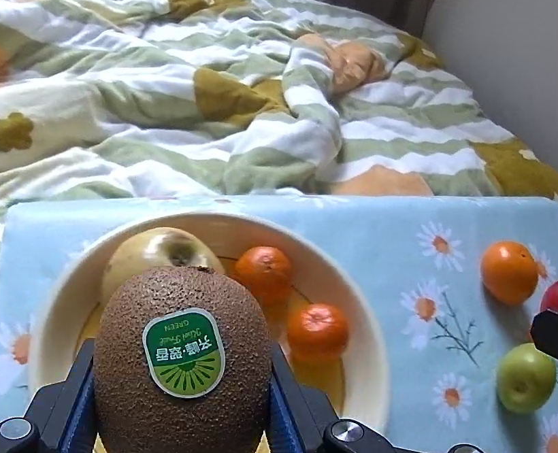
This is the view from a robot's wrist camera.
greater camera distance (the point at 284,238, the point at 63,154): The point at 63,154
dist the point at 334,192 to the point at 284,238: 35.4 cm
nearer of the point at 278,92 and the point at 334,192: The point at 334,192
